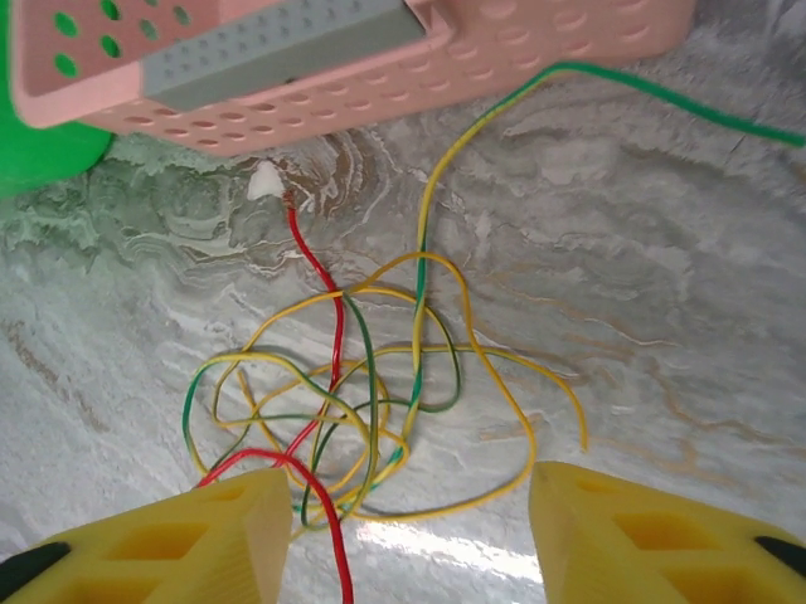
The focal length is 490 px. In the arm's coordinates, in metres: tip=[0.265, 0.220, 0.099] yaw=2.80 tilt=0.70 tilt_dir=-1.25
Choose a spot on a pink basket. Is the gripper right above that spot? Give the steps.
Pink basket: at (79, 49)
Spot straight below the gripper: (522, 425)
Gap right in the image ≈ -0.135 m
Gap up in the image ≈ 0.138 m
Image right, in the arm's axes = (cos(yaw), sin(yaw)) = (cos(2.80), sin(2.80)) = (-0.942, 0.335)
Image up, in the arm's axes = (-sin(yaw), cos(yaw)) = (-0.335, -0.942)
Move = gap right × image right + gap up × image up = -0.135 × (-0.942, 0.335) + 0.138 × (-0.335, -0.942) = (0.081, -0.175) m
New position = tip + move = (0.265, 0.220) + (0.081, -0.175) = (0.346, 0.045) m
Distance to move = √(0.081² + (-0.175)²) = 0.193 m
Lined up (within 0.02 m)? 0.193 ≥ 0.02, so no
